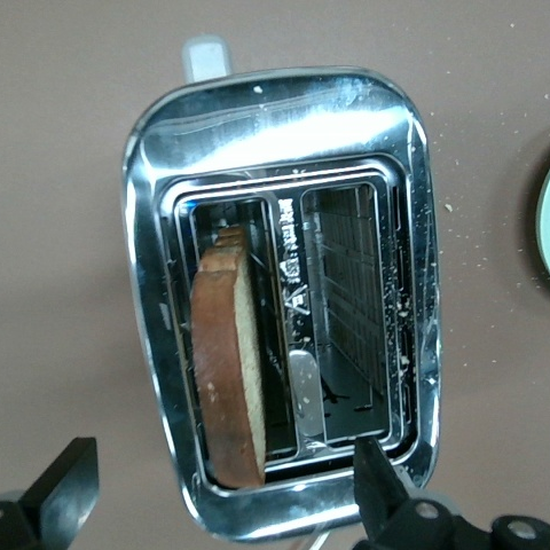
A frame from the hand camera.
to reach the toaster near (x=280, y=292) the gripper should move how much each direction in its frame
[cm] Use a full sentence.
The gripper-frame move from the fingertips to the toaster near (x=280, y=292) is 2.3 centimetres right, 5.1 centimetres up and 6.0 centimetres forward.

